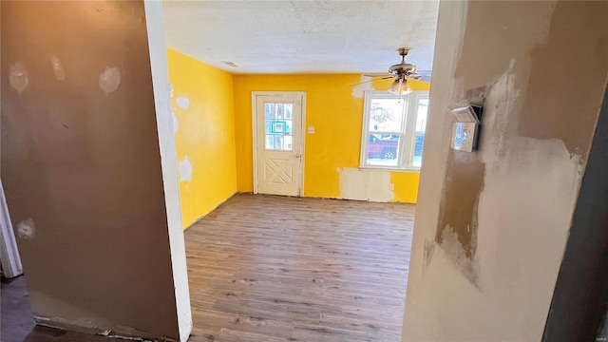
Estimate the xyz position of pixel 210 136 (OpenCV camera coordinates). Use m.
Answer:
(-1.43, -0.53, 3.94)

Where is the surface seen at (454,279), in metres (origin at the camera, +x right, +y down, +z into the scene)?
(0.51, 0.37, 0.88)

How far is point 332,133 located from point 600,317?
4.23 meters

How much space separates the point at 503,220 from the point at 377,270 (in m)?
2.16

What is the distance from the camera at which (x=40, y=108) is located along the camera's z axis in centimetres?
139

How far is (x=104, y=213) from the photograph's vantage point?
4.90 ft

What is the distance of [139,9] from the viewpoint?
1.18m

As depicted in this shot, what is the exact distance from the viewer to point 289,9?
5.88 feet

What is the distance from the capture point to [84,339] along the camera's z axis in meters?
1.71

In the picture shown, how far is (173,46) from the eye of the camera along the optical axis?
2785 mm

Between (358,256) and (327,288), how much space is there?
0.69 meters

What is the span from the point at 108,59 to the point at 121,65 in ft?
0.24

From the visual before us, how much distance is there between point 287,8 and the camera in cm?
176

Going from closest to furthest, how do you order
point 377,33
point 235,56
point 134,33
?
1. point 134,33
2. point 377,33
3. point 235,56

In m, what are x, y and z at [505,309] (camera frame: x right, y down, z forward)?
(0.49, 0.33, 0.62)

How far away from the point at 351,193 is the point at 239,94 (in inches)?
107

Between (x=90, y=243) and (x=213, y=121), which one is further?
(x=213, y=121)

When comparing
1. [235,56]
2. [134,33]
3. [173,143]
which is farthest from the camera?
[235,56]

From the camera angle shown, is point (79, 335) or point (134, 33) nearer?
point (134, 33)

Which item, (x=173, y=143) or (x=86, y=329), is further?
(x=86, y=329)

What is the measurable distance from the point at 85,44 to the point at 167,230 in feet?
3.37

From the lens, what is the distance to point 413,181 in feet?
14.8

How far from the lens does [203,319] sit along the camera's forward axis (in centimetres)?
191
